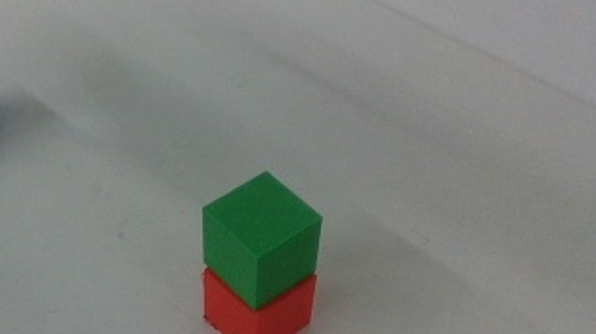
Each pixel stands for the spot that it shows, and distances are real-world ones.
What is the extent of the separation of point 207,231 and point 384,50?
0.33 meters

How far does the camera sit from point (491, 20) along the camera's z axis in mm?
754

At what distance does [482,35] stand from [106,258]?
1.240 ft

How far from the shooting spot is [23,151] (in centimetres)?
65.9

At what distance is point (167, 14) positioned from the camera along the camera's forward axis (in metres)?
0.79

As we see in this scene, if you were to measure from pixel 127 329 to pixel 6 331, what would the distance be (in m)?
0.08

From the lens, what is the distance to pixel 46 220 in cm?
61.3

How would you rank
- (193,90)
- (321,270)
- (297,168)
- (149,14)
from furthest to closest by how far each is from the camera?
(149,14) → (193,90) → (297,168) → (321,270)

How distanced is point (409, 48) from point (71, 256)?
0.35 m

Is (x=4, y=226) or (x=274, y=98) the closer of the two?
(x=4, y=226)

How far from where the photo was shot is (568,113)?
735 millimetres

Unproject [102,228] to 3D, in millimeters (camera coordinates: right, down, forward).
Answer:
(-141, 44, 611)

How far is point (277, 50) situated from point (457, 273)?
26.7 centimetres

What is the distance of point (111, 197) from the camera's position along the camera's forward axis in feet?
2.08

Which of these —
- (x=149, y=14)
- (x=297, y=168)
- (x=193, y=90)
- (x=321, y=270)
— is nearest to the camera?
(x=321, y=270)

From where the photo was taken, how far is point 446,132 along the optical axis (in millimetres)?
709

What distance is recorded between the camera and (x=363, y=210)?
2.112 feet

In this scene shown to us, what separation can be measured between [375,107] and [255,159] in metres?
0.12

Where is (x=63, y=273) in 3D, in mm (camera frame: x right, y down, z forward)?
(-161, 74, 580)

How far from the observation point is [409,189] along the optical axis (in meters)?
0.66

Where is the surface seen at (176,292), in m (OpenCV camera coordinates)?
(-0.081, 0.085, 0.576)

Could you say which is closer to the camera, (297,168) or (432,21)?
(297,168)

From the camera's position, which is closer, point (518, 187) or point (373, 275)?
point (373, 275)
